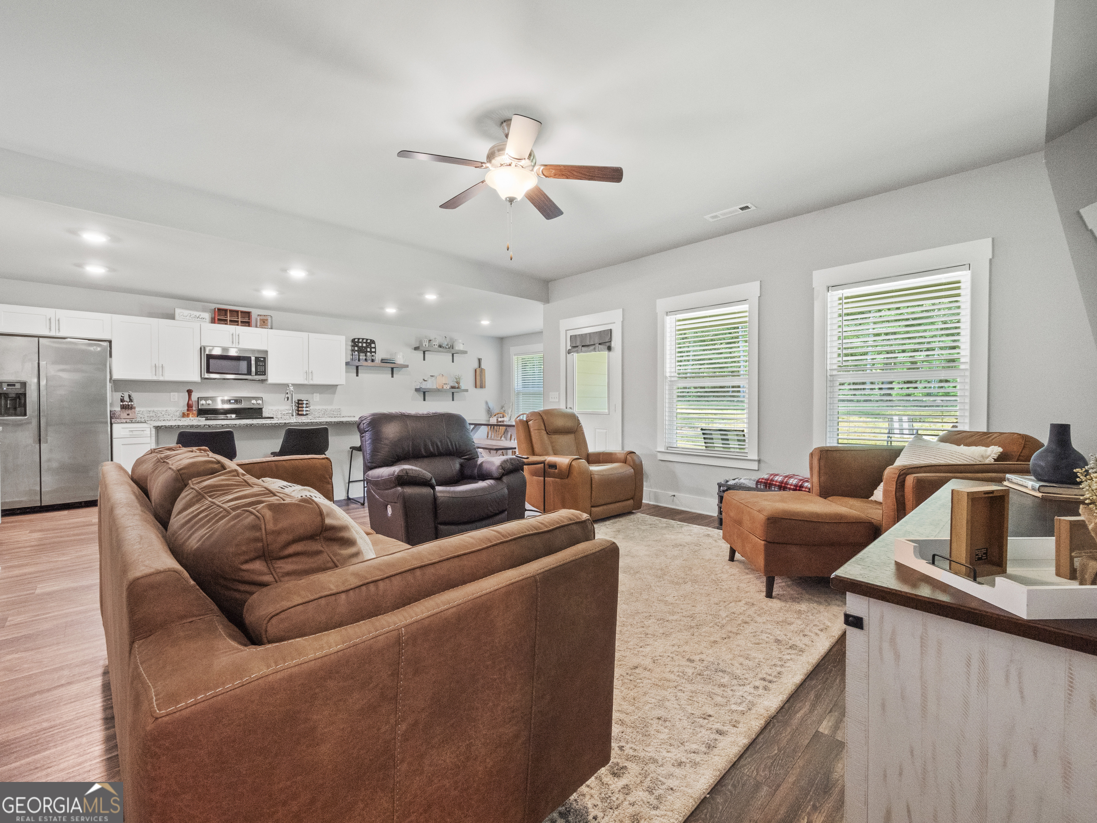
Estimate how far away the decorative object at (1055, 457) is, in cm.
156.0
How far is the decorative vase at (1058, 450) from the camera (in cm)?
156.0
